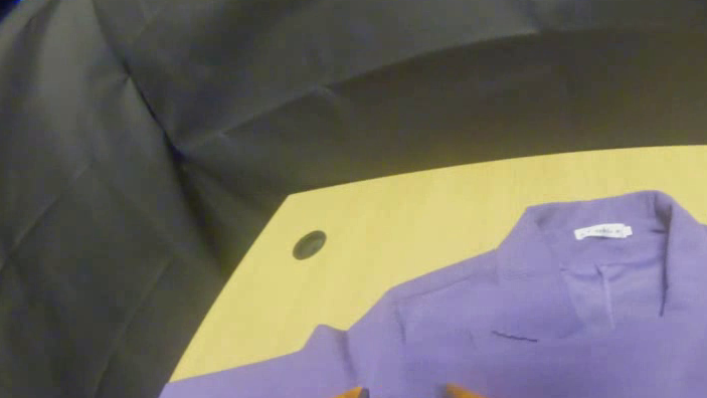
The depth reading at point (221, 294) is 44.4 cm.
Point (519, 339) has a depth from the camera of 18.7 cm.
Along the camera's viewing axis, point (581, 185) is 29.7 cm out.
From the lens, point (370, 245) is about 38.1 cm away.
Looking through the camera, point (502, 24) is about 28.6 cm away.
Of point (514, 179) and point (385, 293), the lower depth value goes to point (385, 293).
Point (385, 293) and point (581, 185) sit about 25.7 cm from each other.
